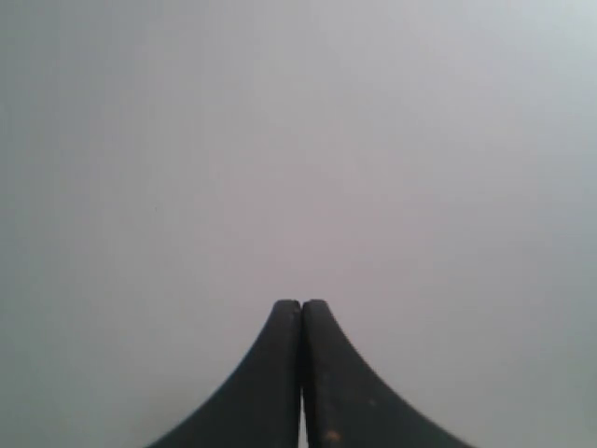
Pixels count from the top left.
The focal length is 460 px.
Find the distance between pixel (474, 351) and the camera. (in m)
Estimated at 0.639 meters.
Check if pixel (413, 161) is closer to camera than pixel (268, 406).
no
Distance of pixel (532, 133) from the lens (m)?
Approximately 0.638 meters.
If I drew a straight line from pixel (131, 421) to pixel (268, 406), how long would it be (m)?
About 0.653 meters apart.
For the log: distance between pixel (532, 133) and pixel (152, 131) (m)?
0.518 meters
